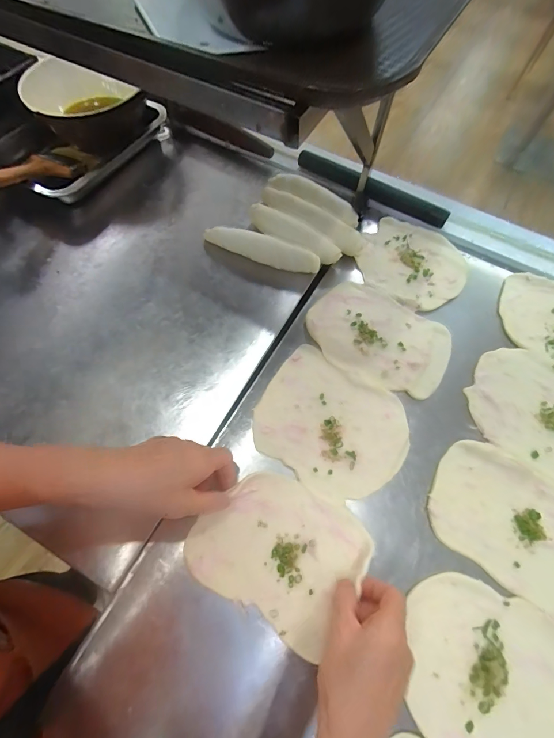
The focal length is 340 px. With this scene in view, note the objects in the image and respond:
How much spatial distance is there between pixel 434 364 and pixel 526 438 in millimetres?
129

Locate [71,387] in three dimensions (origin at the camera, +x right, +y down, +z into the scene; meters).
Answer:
(-0.238, 0.022, 0.394)

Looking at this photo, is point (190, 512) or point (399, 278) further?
point (399, 278)

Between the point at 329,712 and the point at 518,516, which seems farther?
the point at 518,516

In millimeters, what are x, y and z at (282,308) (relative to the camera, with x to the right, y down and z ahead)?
(7, -79, 451)

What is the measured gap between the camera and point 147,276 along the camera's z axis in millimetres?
456

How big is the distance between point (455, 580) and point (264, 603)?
0.184 meters

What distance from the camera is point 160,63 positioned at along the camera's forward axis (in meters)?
0.238

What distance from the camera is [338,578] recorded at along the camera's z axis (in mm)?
318

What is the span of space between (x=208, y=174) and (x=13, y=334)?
0.374m

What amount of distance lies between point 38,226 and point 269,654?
1.972 feet

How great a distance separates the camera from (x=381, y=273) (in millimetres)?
476

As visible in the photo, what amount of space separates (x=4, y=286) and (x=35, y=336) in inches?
3.59

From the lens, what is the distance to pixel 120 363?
0.410m

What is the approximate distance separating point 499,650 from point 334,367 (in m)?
0.302

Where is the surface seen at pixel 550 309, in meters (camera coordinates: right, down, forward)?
(0.370, -0.081, 0.462)

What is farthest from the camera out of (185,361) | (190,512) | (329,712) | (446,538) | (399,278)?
(399,278)

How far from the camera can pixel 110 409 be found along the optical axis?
1.265ft

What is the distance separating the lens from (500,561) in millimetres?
333

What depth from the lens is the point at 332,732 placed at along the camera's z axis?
0.697ft

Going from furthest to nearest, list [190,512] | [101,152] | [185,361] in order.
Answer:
[101,152]
[185,361]
[190,512]

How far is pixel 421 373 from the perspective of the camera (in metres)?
0.412
